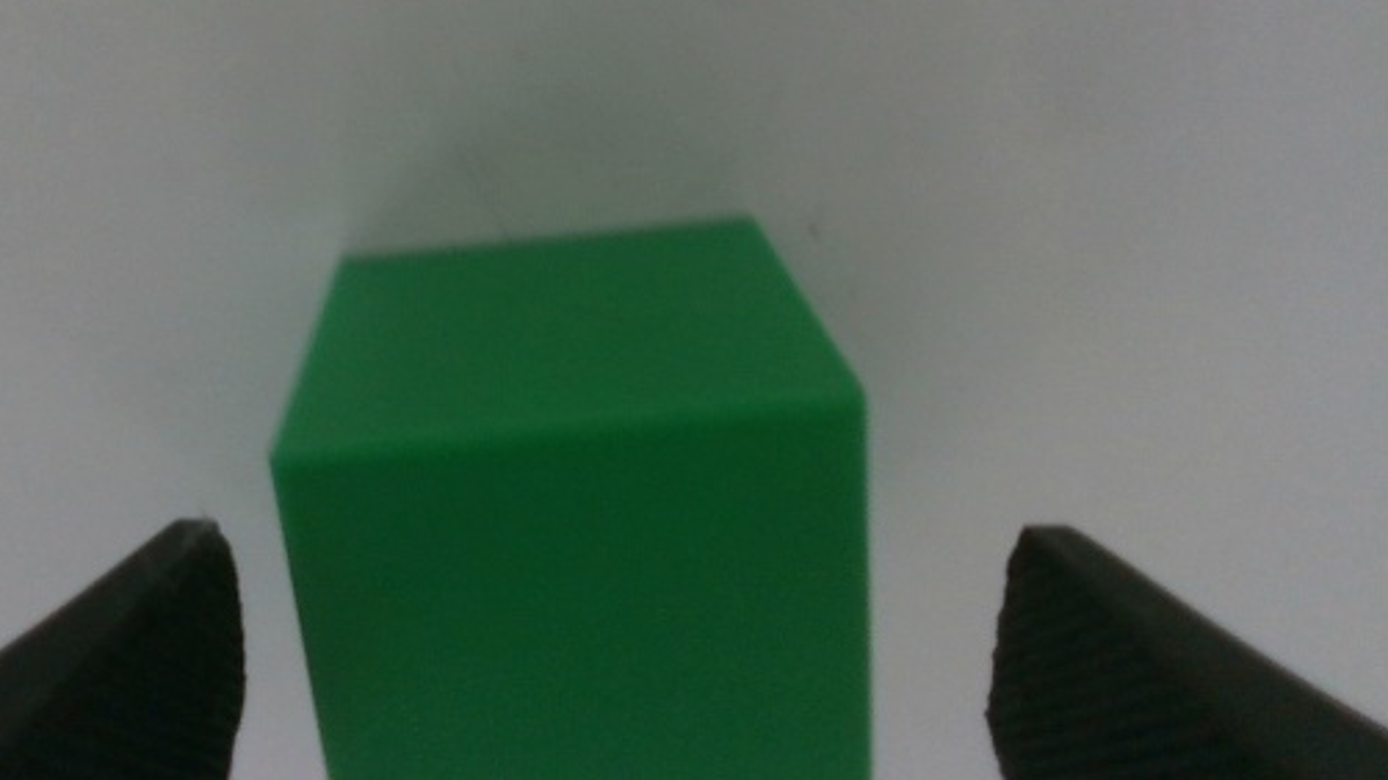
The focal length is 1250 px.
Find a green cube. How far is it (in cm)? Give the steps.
Pixel: (570, 507)
Endpoints: (277, 497), (866, 497)
Size in the image = 866 − 277 = 589 px
Physical size ≈ 5.0 cm
Depth = focal length × physical size / size in the image = 1250 × 5.0 / 589 = 10.6 cm
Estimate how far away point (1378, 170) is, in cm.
14.8
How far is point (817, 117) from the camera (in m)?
0.144
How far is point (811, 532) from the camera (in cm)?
10.8
